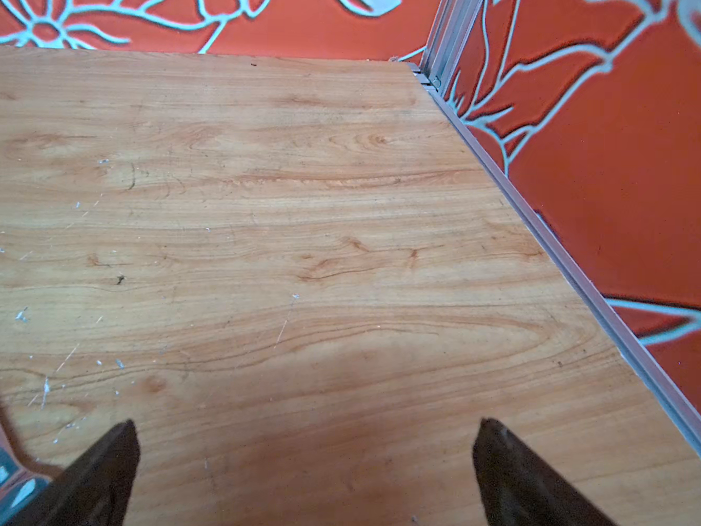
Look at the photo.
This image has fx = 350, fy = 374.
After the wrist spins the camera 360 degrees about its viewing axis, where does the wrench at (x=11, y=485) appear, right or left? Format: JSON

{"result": "left"}

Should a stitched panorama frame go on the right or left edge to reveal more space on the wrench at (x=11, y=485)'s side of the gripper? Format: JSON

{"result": "left"}

